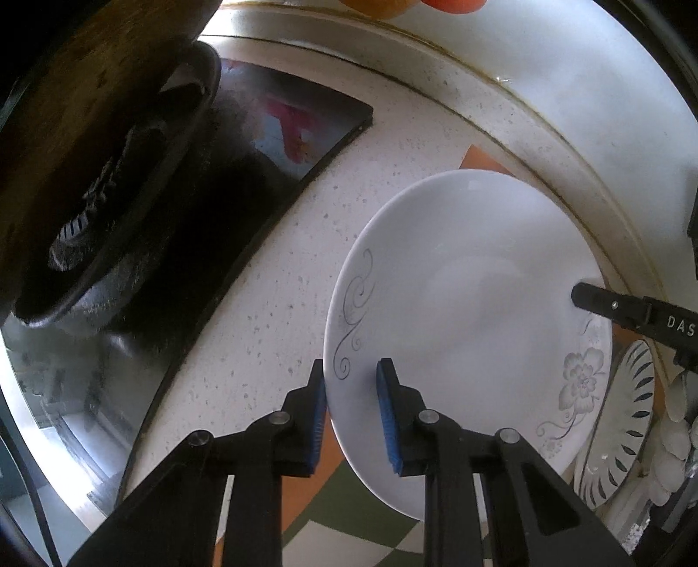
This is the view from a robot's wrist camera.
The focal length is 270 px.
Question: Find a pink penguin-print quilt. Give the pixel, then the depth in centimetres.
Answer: I don't see the pink penguin-print quilt anywhere in the frame.

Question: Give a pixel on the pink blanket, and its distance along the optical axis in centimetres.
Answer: This image doesn't seem to have a pink blanket in it.

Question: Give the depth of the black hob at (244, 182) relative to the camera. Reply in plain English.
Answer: 14.8 centimeters from the camera.

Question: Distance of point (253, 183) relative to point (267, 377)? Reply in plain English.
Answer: About 11.5 centimeters, straight-line.

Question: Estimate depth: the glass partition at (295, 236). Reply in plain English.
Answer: No glass partition in view, so I can't say.

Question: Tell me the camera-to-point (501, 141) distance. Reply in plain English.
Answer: Estimated at 18.6 centimeters.

